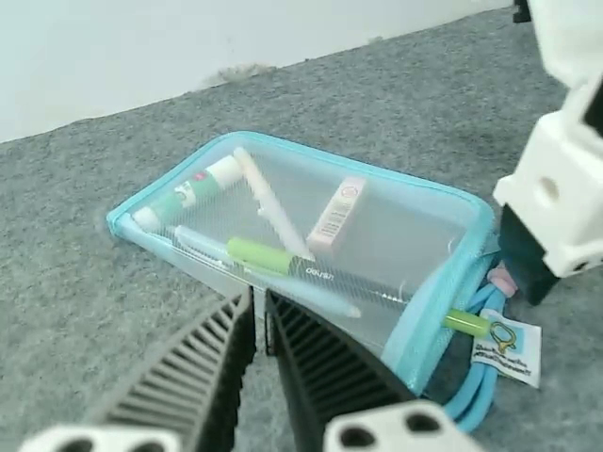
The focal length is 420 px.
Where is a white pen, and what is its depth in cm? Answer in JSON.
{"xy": [268, 201], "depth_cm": 30.2}
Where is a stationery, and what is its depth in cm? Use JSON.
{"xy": [284, 257], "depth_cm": 26.4}
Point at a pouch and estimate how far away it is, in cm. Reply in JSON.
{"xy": [415, 236], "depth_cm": 26.2}
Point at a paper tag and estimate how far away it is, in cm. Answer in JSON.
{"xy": [504, 344], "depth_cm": 20.6}
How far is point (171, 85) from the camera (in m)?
0.43
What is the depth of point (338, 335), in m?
0.10
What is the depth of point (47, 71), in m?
0.39
